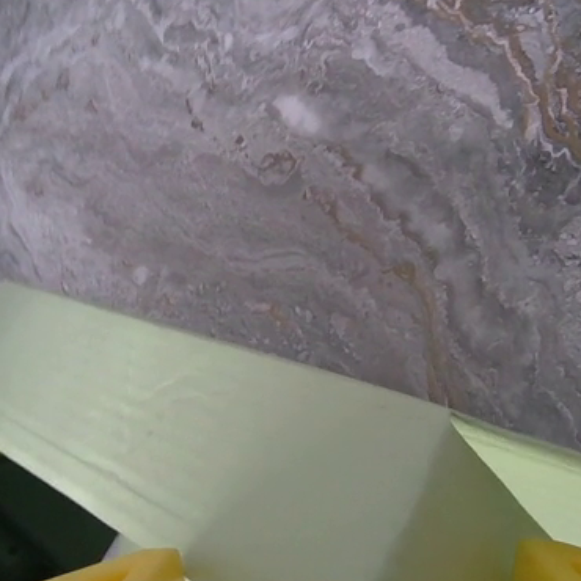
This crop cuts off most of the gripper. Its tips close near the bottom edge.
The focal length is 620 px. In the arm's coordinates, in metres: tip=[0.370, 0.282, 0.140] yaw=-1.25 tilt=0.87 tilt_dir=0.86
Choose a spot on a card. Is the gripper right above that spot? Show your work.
Card: at (310, 500)
Spot straight below the gripper: (348, 573)
Offset right in the picture: about -0.002 m
Offset up in the picture: about 0.011 m
Picture right, in the arm's axes = (cos(yaw), sin(yaw)) = (cos(-1.25), sin(-1.25)) = (0.315, -0.949)
Picture up, in the arm's axes = (-sin(yaw), cos(yaw)) = (0.949, 0.315)
Move = offset right * picture right + offset up * picture up = -0.002 * (0.315, -0.949) + 0.011 * (0.949, 0.315) = (0.010, 0.005) m
Target = tip + move = (0.370, 0.282) + (0.010, 0.005) = (0.380, 0.287) m
Distance to move = sqrt(0.010^2 + 0.005^2) = 0.011 m
Lined up (within 0.02 m)? 0.011 < 0.02, so yes
